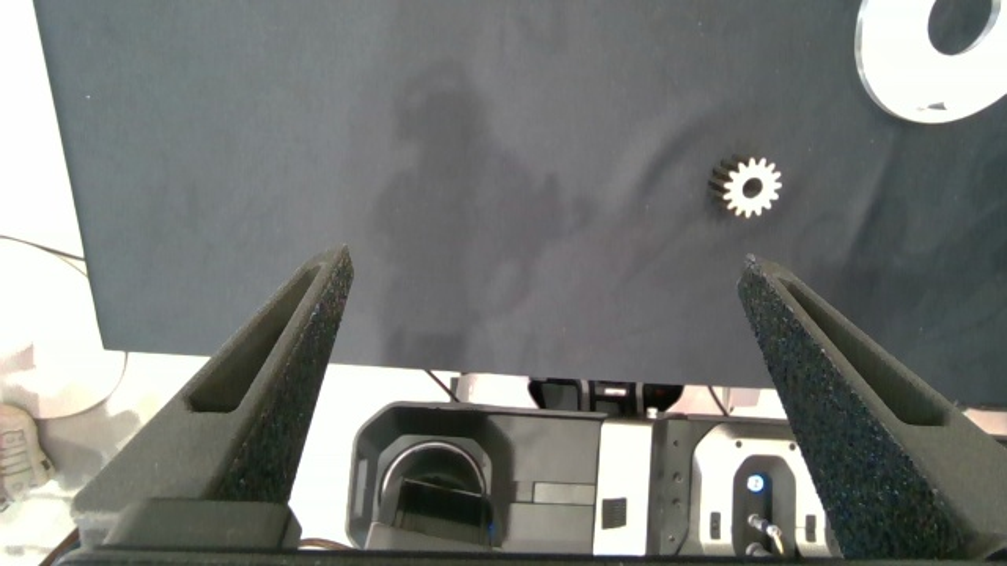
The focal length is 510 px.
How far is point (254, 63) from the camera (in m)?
0.327
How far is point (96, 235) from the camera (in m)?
0.356
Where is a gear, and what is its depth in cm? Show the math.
Pixel: (746, 186)
Endpoints: (723, 201), (773, 165)
Apparent size = sqrt((773 - 723)^2 + (201 - 165)^2) = 62 px
Actual size ≈ 4.1 cm
Distance from the camera = focal length * actual size / apparent size = 510 * 4.1 / 62 = 33.7 cm
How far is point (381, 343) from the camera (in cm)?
40.4
